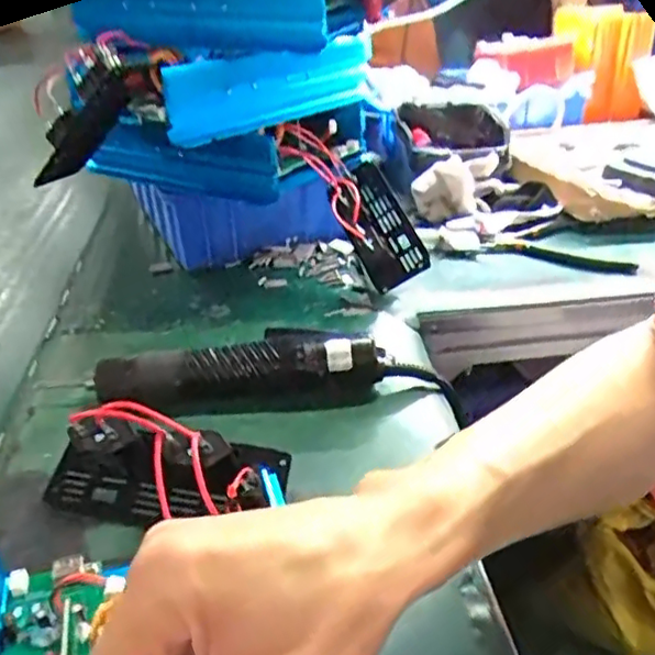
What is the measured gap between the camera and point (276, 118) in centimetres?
60.4

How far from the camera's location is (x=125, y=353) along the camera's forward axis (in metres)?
0.54

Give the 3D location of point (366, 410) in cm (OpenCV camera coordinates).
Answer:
(2.7, 5.8, 46.3)

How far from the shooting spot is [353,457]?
0.43 m

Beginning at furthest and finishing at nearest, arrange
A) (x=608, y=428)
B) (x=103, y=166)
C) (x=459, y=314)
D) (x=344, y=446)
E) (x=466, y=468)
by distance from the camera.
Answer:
1. (x=103, y=166)
2. (x=459, y=314)
3. (x=344, y=446)
4. (x=608, y=428)
5. (x=466, y=468)

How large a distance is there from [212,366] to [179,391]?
0.092ft

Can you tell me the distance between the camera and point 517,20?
4.172 feet

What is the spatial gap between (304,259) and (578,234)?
27.8 centimetres

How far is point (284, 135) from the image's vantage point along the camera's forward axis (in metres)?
0.63

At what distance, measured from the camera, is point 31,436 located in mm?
443

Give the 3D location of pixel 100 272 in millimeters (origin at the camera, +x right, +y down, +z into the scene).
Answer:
(-250, -61, 732)

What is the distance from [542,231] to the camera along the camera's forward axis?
675mm

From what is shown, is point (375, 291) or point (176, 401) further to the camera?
point (375, 291)

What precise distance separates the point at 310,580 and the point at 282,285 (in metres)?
0.44

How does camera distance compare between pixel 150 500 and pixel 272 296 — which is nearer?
pixel 150 500

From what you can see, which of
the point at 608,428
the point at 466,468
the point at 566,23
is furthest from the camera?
the point at 566,23

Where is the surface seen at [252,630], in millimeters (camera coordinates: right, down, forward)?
(-22, 90, 197)

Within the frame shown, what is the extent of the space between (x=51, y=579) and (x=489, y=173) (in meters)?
0.59

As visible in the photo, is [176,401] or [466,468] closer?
[466,468]

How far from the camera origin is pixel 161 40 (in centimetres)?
54.9

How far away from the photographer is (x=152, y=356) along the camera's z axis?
0.47 m

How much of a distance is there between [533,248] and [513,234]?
2.5 cm
